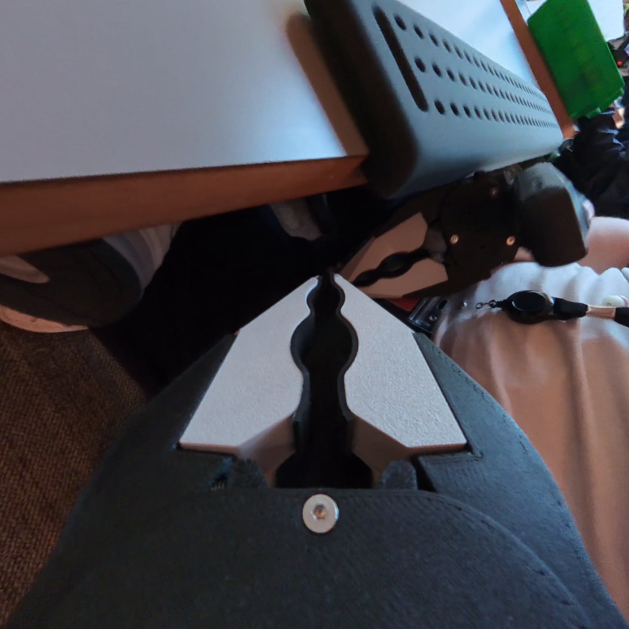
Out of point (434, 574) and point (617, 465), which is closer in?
point (434, 574)

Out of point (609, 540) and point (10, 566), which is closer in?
point (609, 540)

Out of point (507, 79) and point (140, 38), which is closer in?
point (140, 38)

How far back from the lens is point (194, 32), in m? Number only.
0.091

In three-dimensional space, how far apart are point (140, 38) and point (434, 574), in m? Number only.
0.133

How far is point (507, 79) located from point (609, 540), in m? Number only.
0.373

